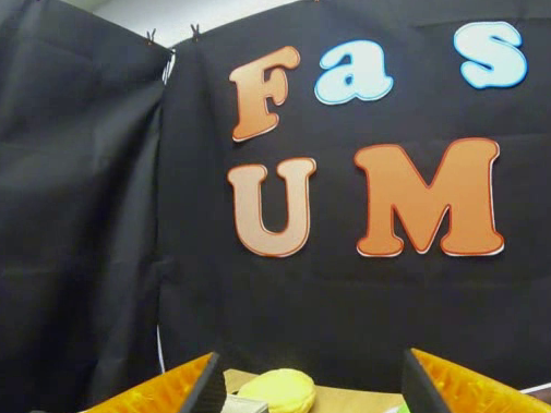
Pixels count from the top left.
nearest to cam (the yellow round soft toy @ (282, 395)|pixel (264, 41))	The yellow round soft toy @ (282, 395).
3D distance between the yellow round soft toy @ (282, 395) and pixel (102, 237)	75.3cm.
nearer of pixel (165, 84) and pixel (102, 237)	Pixel (102, 237).
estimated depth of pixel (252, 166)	109.6cm.
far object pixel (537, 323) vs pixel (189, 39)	Pixel (189, 39).
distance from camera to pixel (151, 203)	116.9cm.
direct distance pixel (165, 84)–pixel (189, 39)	27.5cm.
